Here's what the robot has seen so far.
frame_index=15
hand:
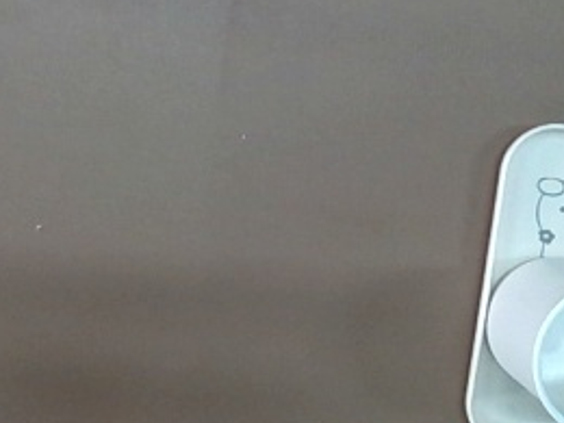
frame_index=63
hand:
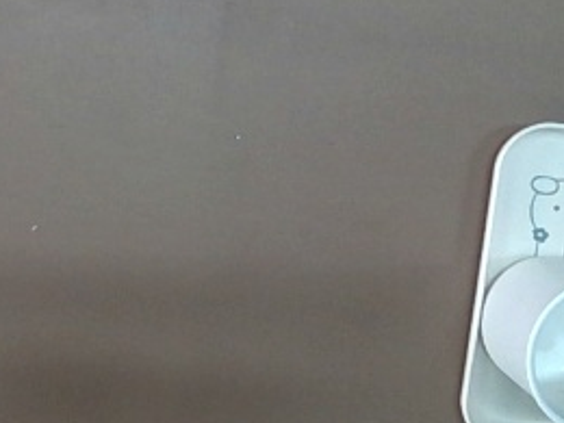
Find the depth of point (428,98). 569 millimeters.
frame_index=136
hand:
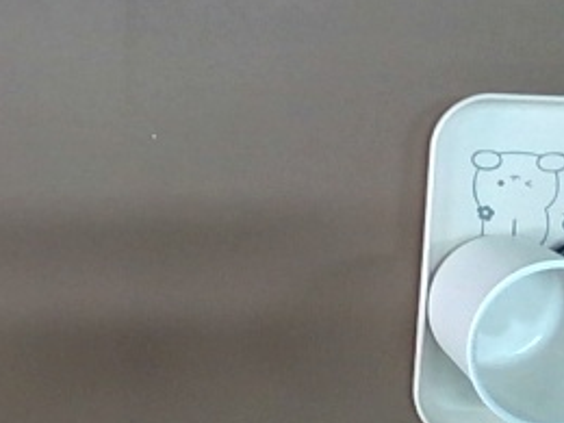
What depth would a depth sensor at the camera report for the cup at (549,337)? 567 millimeters.
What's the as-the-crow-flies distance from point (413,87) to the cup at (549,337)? 179 millimeters.
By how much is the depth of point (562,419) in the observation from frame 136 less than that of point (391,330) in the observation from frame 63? 93 millimeters.
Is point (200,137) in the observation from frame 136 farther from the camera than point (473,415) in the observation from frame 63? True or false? False.
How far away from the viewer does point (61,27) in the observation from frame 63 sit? 523 millimeters.
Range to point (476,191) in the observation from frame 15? 581 millimeters.
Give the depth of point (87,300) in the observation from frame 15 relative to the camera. 546 millimeters.
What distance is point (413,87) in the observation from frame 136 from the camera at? 529 millimeters.
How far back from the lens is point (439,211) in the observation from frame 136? 543 millimeters.
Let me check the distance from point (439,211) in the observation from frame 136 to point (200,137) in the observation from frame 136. 154 millimeters.
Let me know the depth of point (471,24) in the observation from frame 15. 565 millimeters.
